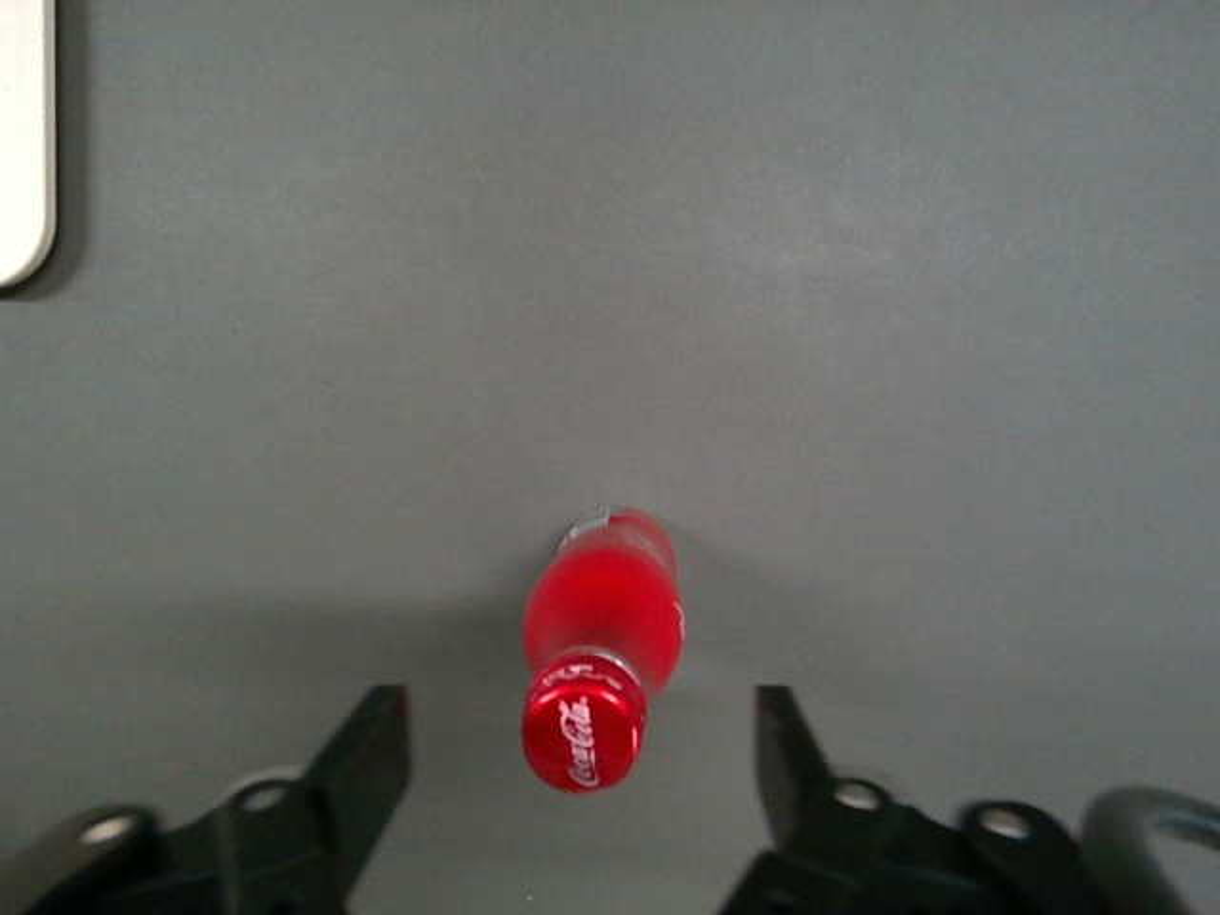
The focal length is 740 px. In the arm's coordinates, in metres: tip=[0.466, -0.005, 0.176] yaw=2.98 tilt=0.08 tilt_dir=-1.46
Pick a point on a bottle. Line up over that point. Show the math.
Bottle: pixel (603, 609)
Going straight down, the gripper lands at: (579, 679)
Error right in the picture ~ 0.003 m
Error up in the picture ~ 0.005 m
Picture right, in the arm's axes = (cos(yaw), sin(yaw)) = (cos(2.98), sin(2.98)) = (-0.987, 0.161)
Picture up, in the arm's axes = (-sin(yaw), cos(yaw)) = (-0.161, -0.987)
Move = error right * picture right + error up * picture up = 0.003 * (-0.987, 0.161) + 0.005 * (-0.161, -0.987) = (-0.004, -0.004) m
New position = tip + move = (0.466, -0.005) + (-0.004, -0.004) = (0.462, -0.009) m
Distance to move = sqrt((-0.004)**2 + (-0.004)**2) = 0.006 m
Lined up to begin with (within 0.02 m)? 0.006 < 0.02, so yes
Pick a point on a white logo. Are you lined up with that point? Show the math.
White logo: pixel (574, 715)
Going straight down, the gripper lands at: (579, 679)
Error right in the picture ~ -0.001 m
Error up in the picture ~ -0.008 m
Picture right, in the arm's axes = (cos(yaw), sin(yaw)) = (cos(2.98), sin(2.98)) = (-0.987, 0.161)
Picture up, in the arm's axes = (-sin(yaw), cos(yaw)) = (-0.161, -0.987)
Move = error right * picture right + error up * picture up = -0.001 * (-0.987, 0.161) + (-0.008) * (-0.161, -0.987) = (0.002, 0.008) m
New position = tip + move = (0.466, -0.005) + (0.002, 0.008) = (0.468, 0.003) m
Distance to move = sqrt(0.002**2 + 0.008**2) = 0.008 m
Lined up (within 0.02 m)? 0.008 < 0.02, so yes
